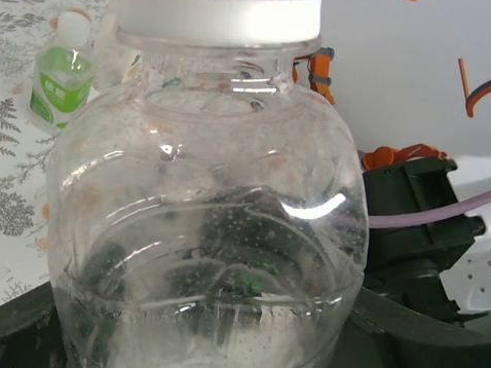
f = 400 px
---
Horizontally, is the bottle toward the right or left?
left
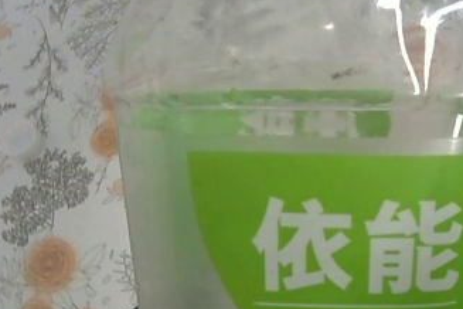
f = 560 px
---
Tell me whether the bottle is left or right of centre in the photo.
right
